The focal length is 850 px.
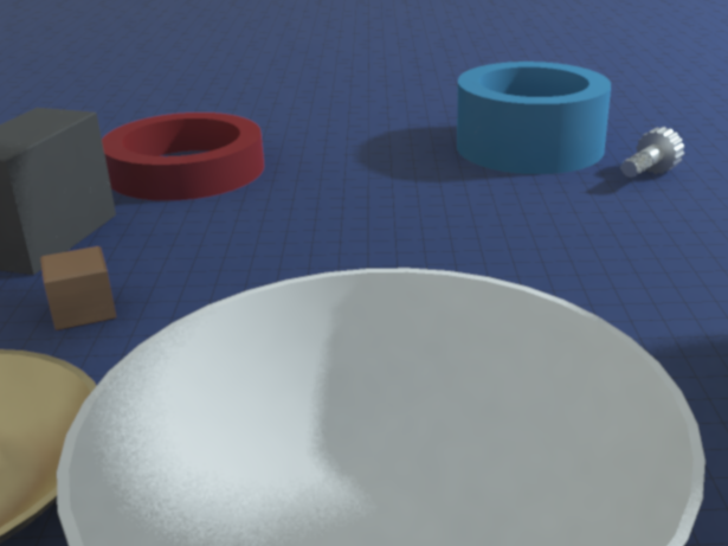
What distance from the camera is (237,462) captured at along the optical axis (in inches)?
11.77

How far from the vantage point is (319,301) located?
12.88 inches

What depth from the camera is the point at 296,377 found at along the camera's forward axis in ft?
1.056

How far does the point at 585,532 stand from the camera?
0.850 feet

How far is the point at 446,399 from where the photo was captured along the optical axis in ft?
1.052

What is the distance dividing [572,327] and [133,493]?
6.10 inches

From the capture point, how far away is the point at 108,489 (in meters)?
0.250

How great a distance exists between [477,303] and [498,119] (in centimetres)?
26.1

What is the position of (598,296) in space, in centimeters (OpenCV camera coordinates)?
(11.6, 1.2, 41.7)

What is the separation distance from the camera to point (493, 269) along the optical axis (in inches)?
17.57

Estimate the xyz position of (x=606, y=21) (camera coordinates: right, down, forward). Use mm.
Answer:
(278, -288, 964)

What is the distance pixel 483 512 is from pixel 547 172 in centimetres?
32.2

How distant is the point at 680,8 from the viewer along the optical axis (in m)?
1.020

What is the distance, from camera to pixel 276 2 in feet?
3.591

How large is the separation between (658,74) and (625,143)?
20.0 cm

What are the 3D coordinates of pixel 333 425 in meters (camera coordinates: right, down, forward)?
(-0.011, 0.057, 0.319)
